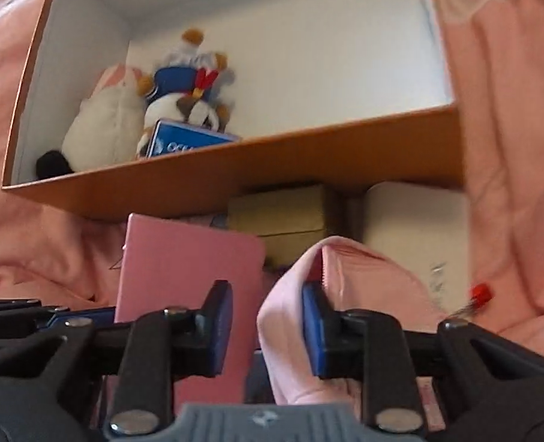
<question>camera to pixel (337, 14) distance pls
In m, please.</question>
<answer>Around 0.324 m</answer>
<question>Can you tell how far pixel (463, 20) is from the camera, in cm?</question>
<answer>Around 28.5 cm</answer>
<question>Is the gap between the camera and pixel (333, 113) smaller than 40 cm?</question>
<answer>Yes</answer>
